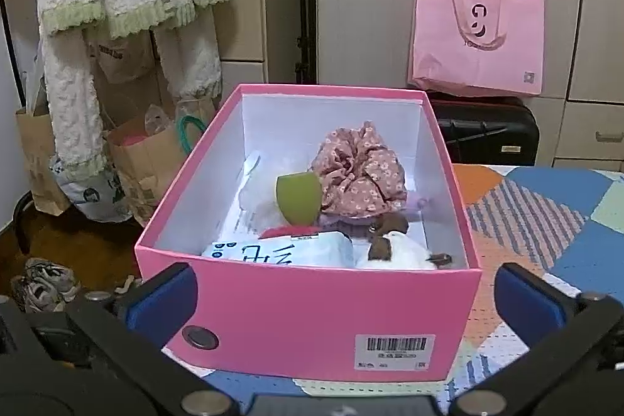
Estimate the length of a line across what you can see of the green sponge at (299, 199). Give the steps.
Real size ≈ 3.9 cm
Edges: (277, 202), (322, 197)
Apparent size = √((322 - 277)² + (202 - 197)²) = 45 px
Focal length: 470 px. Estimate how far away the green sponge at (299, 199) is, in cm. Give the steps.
Depth = focal length × real size / apparent size = 470 × 3.9 / 45 = 40.7 cm
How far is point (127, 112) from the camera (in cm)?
139.5
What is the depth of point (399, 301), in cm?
25.4
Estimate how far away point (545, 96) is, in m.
1.20
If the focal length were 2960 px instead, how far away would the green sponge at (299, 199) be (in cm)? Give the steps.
Depth = focal length × real size / apparent size = 2960 × 3.9 / 45 = 256.5 cm
